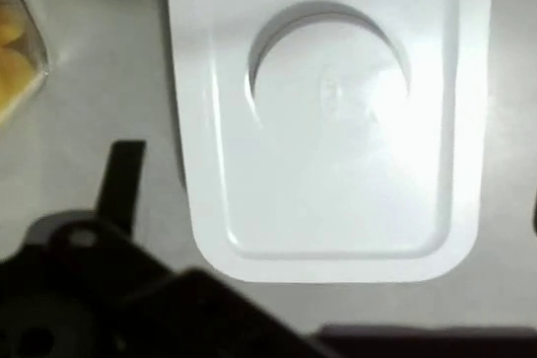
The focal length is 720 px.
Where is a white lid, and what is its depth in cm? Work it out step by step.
Position in the image: (330, 202)
Edge pixels: (172, 69), (488, 55)
Apparent size = √((488 - 172)² + (69 - 55)²) = 316 px
True size ≈ 12.0 cm
Depth = focal length · true size / apparent size = 720 · 12.0 / 316 = 27.3 cm
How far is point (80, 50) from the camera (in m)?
0.294
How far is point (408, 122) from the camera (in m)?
0.287
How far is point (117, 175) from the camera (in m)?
0.138
